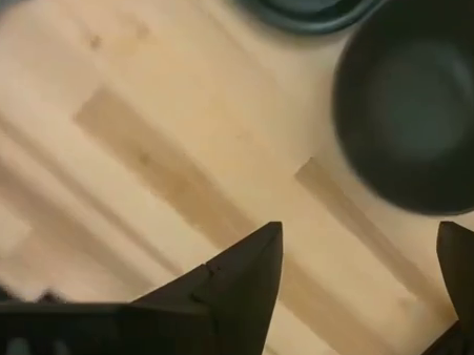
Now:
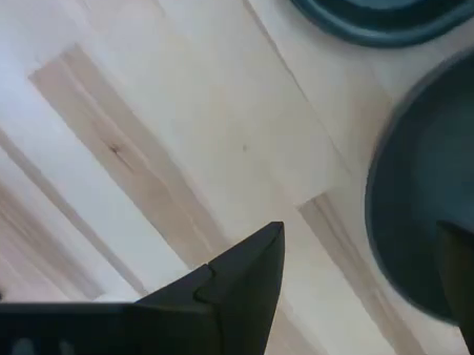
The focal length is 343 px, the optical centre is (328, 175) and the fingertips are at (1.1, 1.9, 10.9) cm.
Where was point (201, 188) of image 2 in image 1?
[215, 176]
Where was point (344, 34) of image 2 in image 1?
[298, 30]
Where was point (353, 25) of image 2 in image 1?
[304, 23]
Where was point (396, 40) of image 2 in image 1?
[334, 25]
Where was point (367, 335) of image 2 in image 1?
[379, 278]
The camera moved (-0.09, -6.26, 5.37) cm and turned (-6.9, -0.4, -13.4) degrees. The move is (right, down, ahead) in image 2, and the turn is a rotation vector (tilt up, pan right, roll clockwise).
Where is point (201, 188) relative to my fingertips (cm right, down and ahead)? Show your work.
Same point in image 1: (215, 176)
Lens distortion: small
Without the rotation = (215, 176) rotated by (6.9, 0.4, 13.4) degrees = (224, 109)
Shift in y = 109 - 188 = -79 px
Pixels from centre = 109 - 175 = -66 px
Depth = (focal length * move down - pixels from centre * move ahead) / shift = (343 * (-6.26) - (-66) * 5.37) / (-79) = (-2147.18 - (-354.42)) / (-79) = -1792.76 / (-79) = 22.7 cm
Right of the camera = (x - centre x) * depth / focal length = (201 - 328) * 22.7 / 343 = -8.4 cm
Down from the camera = (y - centre y) * depth / focal length = (188 - 175) * 22.7 / 343 = 0.9 cm
From the fingertips = (right, down, depth) - fingertips = (-8.4, 0.9, 22.7) - (1.1, 1.9, 10.9) = (-9.5, -1.0, 11.8) cm
Between the fingers? no
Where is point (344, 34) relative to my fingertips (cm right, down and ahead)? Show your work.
Same point in image 1: (298, 30)
Lens distortion: small
Without the rotation = (298, 30) rotated by (6.9, 0.4, 13.4) degrees = (340, -24)
Shift in y = -24 - 34 = -58 px
Pixels from centre = -24 - 175 = -199 px
Depth = (focal length * move down - pixels from centre * move ahead) / shift = (343 * (-6.26) - (-199) * 5.37) / (-58) = (-2147.18 - (-1068.63)) / (-58) = -1078.55 / (-58) = 18.6 cm
Right of the camera = (x - centre x) * depth / focal length = (344 - 328) * 18.6 / 343 = 0.9 cm
Down from the camera = (y - centre y) * depth / focal length = (34 - 175) * 18.6 / 343 = -7.6 cm
From the fingertips = (right, down, depth) - fingertips = (0.9, -7.6, 18.6) - (1.1, 1.9, 10.9) = (-0.2, -9.5, 7.7) cm
Between the fingers? no
